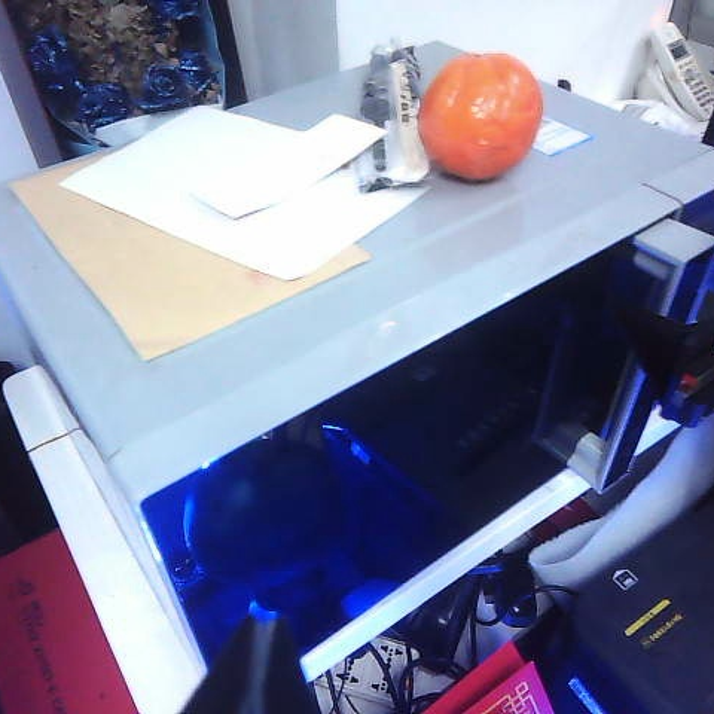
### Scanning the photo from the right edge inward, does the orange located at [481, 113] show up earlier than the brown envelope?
yes

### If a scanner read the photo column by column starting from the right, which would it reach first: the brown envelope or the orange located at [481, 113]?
the orange

